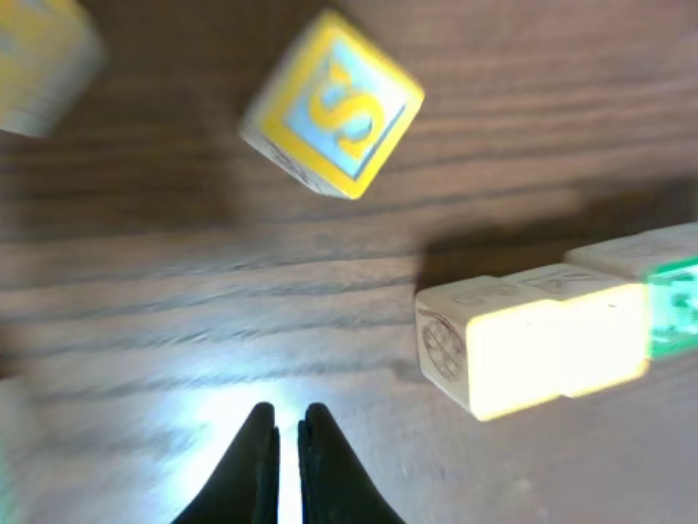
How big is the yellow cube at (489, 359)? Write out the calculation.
Physical size ≈ 4.4 cm
Edges: (489, 277), (489, 418)
Size in the image = 418 - 277 = 141 px
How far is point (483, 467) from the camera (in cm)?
17.6
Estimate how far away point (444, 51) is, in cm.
14.1
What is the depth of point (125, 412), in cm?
13.9
